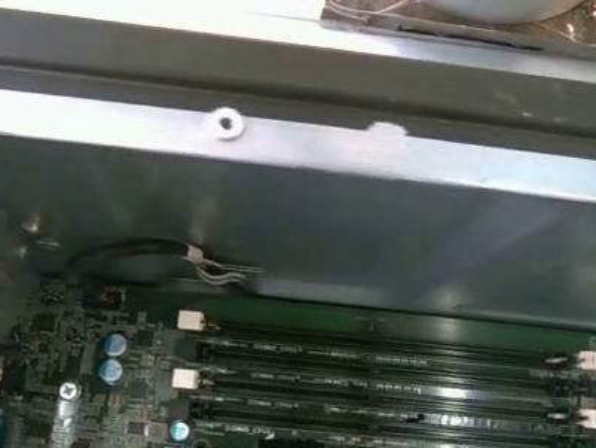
The z-distance from the camera to the spot at x=20, y=390 is 0.203 m.
The Euclidean distance from the spot at x=213, y=2 to the spot at x=492, y=313 measures 0.191 m.
Of the spot at x=298, y=98 and the spot at x=492, y=313, the one with the larger depth is the spot at x=492, y=313.
The distance from the camera to the spot at x=262, y=435 comes out to 0.212 m.
The spot at x=298, y=73 lies at roughly 0.085 m from the camera.
